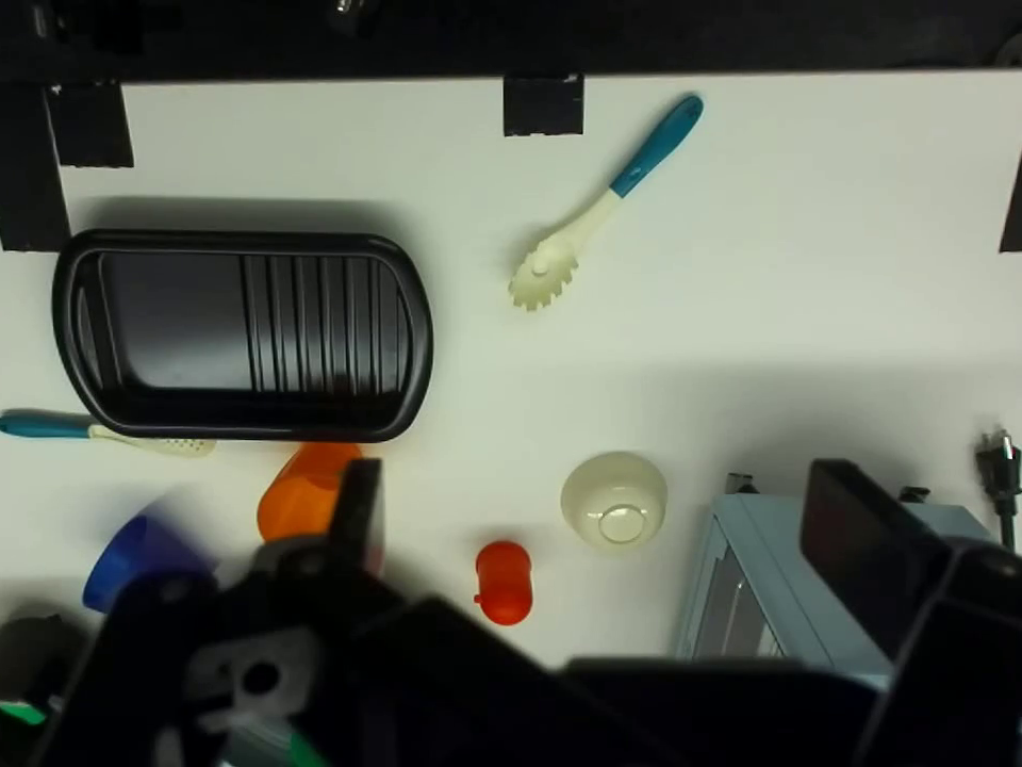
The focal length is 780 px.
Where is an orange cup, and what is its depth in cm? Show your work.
Position in the image: (296, 504)
Edges: (283, 538), (327, 443)
Span in pixels = √((327 - 283)² + (538 - 443)²) = 105 px
Physical span ≈ 7.4 cm
Depth = focal length · physical span / span in pixels = 780 · 7.4 / 105 = 55.0 cm
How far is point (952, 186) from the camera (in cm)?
50.3
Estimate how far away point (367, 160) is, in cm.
50.3
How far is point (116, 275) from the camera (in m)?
0.54
